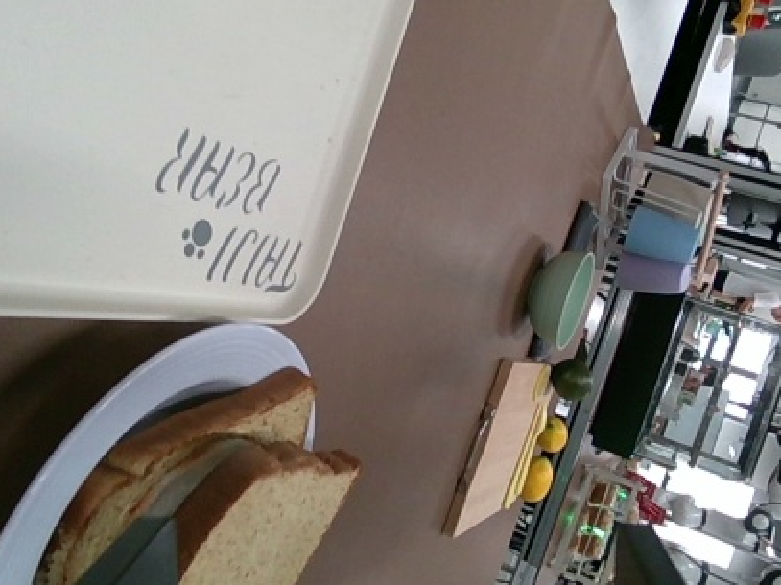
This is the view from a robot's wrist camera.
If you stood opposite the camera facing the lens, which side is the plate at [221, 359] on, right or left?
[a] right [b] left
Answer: a
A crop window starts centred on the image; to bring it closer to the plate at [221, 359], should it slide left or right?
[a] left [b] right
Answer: a
